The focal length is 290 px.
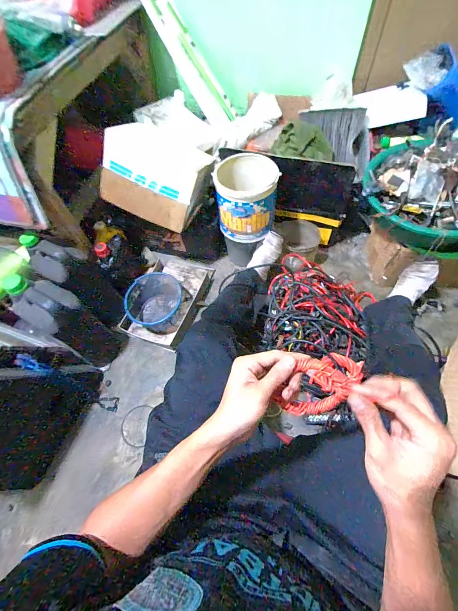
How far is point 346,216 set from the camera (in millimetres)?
1009

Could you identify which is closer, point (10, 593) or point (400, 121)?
point (10, 593)

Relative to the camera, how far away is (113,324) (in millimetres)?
951

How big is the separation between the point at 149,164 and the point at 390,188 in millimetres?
656

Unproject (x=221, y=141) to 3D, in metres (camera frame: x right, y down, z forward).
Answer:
(-0.024, -0.568, 1.003)

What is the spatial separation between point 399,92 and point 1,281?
4.310ft

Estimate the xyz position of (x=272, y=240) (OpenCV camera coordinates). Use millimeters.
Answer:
(140, -207, 921)

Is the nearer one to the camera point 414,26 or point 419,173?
point 419,173

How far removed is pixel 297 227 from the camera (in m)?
1.045

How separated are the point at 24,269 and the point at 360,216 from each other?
3.531 ft

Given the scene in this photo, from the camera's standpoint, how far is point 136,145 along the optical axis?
2.691 feet

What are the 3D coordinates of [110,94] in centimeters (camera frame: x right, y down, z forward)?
(-35.1, -62.8, 86.1)

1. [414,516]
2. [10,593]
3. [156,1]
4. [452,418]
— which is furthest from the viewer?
[156,1]

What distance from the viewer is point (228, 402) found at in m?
0.338

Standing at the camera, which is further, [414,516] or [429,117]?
[429,117]

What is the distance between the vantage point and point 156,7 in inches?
32.83

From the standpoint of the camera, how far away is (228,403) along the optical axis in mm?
337

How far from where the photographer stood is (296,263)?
1.001 m

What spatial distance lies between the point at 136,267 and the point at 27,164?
0.463 metres

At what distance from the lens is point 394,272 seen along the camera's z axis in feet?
3.074

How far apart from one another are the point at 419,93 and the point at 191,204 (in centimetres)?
75.8

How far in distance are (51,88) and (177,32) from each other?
47.3cm

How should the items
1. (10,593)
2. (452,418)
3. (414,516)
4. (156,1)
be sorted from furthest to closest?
1. (156,1)
2. (452,418)
3. (10,593)
4. (414,516)
